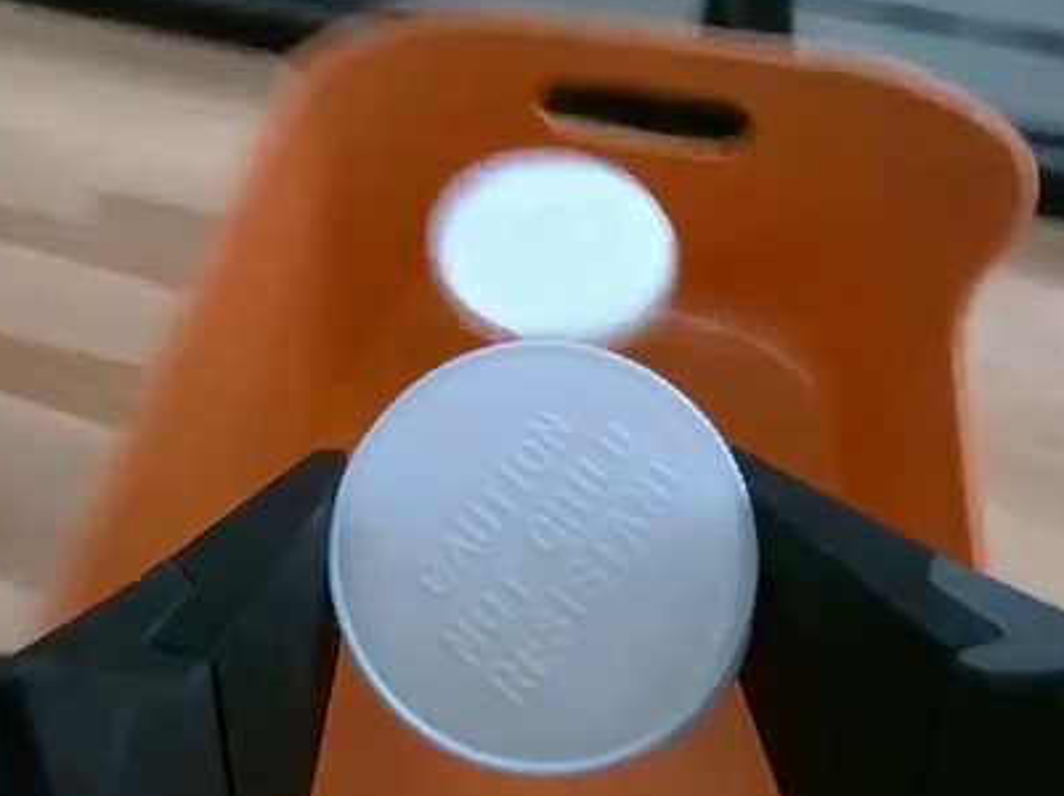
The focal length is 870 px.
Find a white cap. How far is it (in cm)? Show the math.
Position in the image: (553, 232)
Opposite edges: (431, 245), (675, 245)
Apparent span = 675 − 431 = 244 px
Physical span ≈ 5.1 cm
Distance from the camera = focal length × physical span / apparent span = 870 × 5.1 / 244 = 18.2 cm
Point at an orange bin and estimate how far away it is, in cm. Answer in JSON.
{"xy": [847, 216], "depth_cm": 20.0}
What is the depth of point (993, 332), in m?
0.242
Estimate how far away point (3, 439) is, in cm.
22.9
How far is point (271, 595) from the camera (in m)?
0.071
